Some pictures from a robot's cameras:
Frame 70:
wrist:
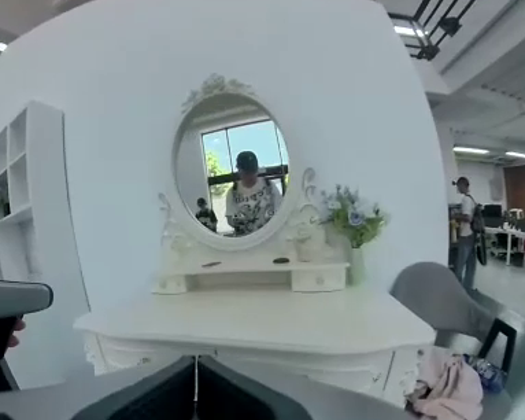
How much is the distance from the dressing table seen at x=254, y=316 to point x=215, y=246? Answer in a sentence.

Measured point to point, the dressing table seen at x=254, y=316 and point x=215, y=246 are 357 mm apart.

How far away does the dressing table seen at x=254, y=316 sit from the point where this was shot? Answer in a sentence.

From where the picture was taken, the dressing table seen at x=254, y=316 is about 518 mm away.

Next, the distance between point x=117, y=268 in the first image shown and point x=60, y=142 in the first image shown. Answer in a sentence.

Measured in 3D, the distance from point x=117, y=268 in the first image shown to point x=60, y=142 in the first image shown is 919 mm.

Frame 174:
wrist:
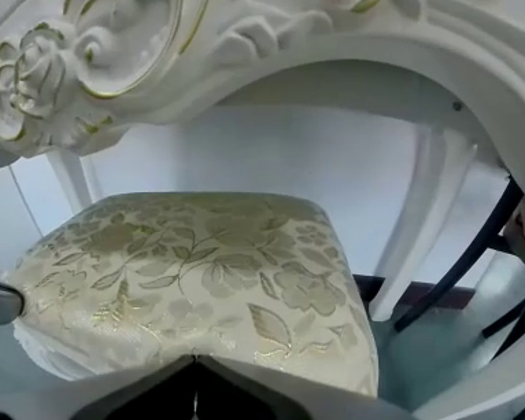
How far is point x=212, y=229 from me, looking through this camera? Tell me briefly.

The camera depth at point x=212, y=229 is 168 mm.

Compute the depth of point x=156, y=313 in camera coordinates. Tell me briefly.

The camera's distance to point x=156, y=313 comes out to 102 mm.

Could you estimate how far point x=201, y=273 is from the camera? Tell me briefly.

Point x=201, y=273 sits 129 mm from the camera.

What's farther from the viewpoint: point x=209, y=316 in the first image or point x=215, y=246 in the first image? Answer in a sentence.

From the camera's viewpoint, the farther of point x=209, y=316 in the first image and point x=215, y=246 in the first image is point x=215, y=246 in the first image.

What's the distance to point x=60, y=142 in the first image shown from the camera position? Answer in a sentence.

Along the camera's viewing axis, point x=60, y=142 in the first image shown is 912 mm out.

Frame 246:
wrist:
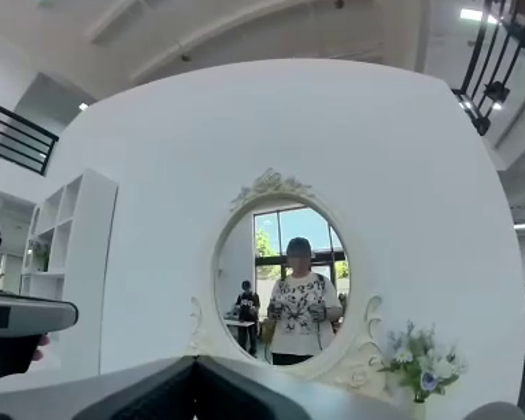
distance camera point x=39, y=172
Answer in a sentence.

Judging by eye, point x=39, y=172 is 2061 mm from the camera.

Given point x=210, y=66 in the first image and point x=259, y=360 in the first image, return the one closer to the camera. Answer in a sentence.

Between point x=210, y=66 in the first image and point x=259, y=360 in the first image, the one closer to the camera is point x=259, y=360 in the first image.

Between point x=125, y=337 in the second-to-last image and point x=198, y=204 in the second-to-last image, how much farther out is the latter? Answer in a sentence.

Measured from the camera, point x=198, y=204 in the second-to-last image sits behind point x=125, y=337 in the second-to-last image by 125 mm.

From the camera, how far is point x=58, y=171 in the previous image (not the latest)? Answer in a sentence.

The camera depth at point x=58, y=171 in the previous image (not the latest) is 400 mm.

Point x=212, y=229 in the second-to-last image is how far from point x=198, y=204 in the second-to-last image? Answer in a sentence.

The straight-line distance between point x=198, y=204 in the second-to-last image and point x=212, y=229 in the second-to-last image is 57 mm.

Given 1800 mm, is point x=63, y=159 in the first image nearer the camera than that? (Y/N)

Y

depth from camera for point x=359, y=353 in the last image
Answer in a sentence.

Seen from the camera, point x=359, y=353 in the last image lies at a depth of 508 mm.

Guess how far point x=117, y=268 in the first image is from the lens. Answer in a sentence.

From the lens, point x=117, y=268 in the first image is about 870 mm away.

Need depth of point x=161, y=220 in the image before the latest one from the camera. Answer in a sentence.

The z-distance from the camera to point x=161, y=220 in the image before the latest one is 182 mm.

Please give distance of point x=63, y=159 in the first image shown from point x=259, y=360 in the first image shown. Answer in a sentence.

Between point x=63, y=159 in the first image shown and point x=259, y=360 in the first image shown, the distance is 1490 mm.

